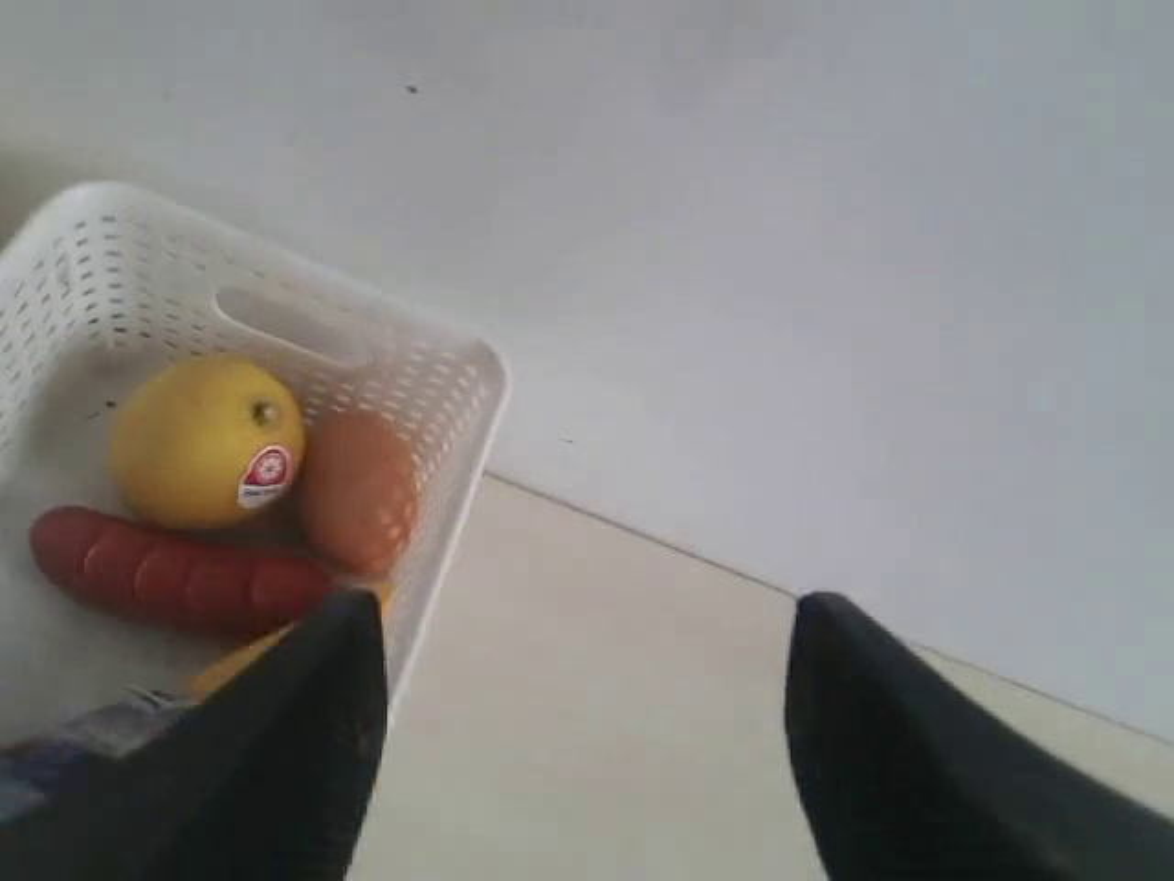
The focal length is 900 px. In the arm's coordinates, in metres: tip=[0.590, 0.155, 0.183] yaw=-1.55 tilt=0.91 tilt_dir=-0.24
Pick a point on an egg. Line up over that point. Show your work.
Egg: at (360, 485)
Spot straight below the gripper: (362, 807)
Error right in the picture ≈ -0.018 m
Error up in the picture ≈ 0.096 m
Picture right, in the arm's axes = (cos(yaw), sin(yaw)) = (cos(-1.55), sin(-1.55)) = (0.021, -1.000)
Picture up, in the arm's axes = (-sin(yaw), cos(yaw)) = (1.000, 0.021)
Move = error right × picture right + error up × picture up = -0.018 × (0.021, -1.000) + 0.096 × (1.000, 0.021) = (0.096, 0.020) m
Target = tip + move = (0.590, 0.155) + (0.096, 0.020) = (0.686, 0.175) m
Length of the move = √(0.096² + 0.020²) = 0.098 m
Lined up already (within 0.02 m)? 0.098 ≥ 0.02, so no
